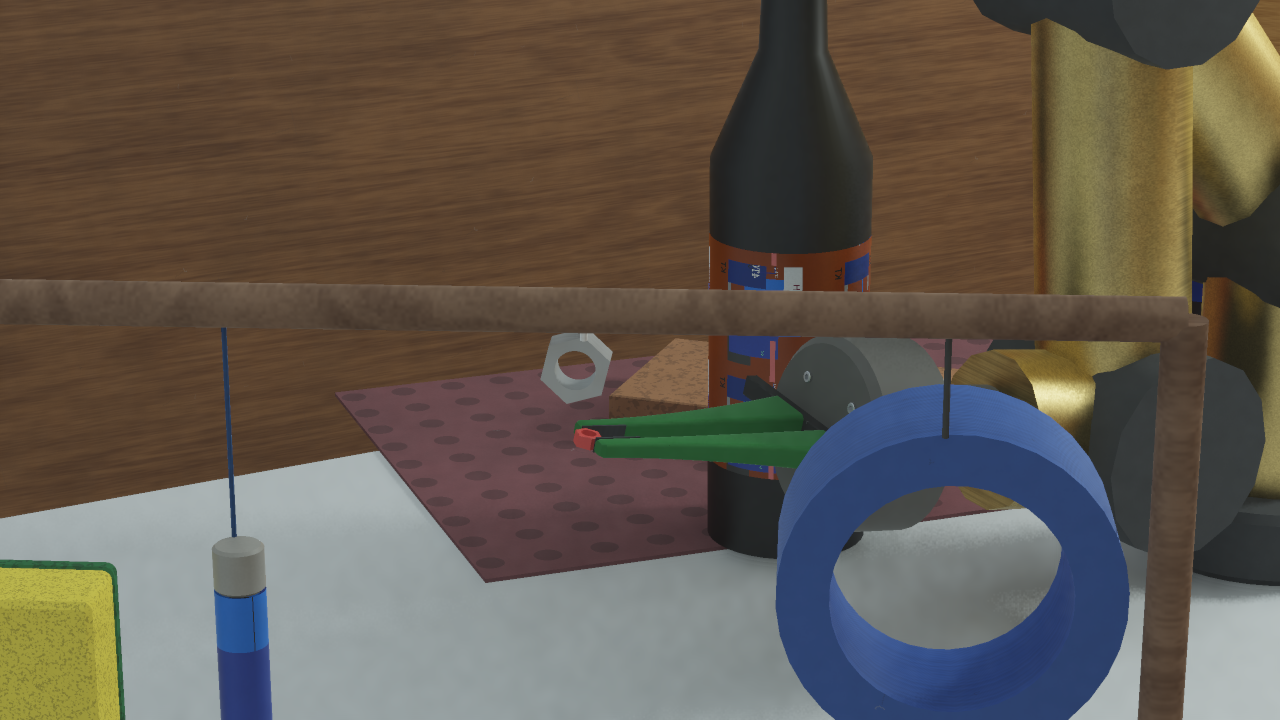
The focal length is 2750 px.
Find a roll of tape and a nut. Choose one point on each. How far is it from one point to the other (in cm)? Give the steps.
Roll of tape: pixel (918, 458), depth ≈ 83.8 cm
Nut: pixel (573, 386), depth ≈ 84.1 cm
Difference in the image plane ≈ 10.8 cm
Depth difference = 84.1 - 83.8 = 0.3 cm
Total distance = sqrt(difference in the image plane^2 + depth difference^2) = sqrt(10.8^2 + 0.3^2) = 10.8 cm
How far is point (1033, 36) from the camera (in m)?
1.18
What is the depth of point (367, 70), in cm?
177.1
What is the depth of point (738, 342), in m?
1.28
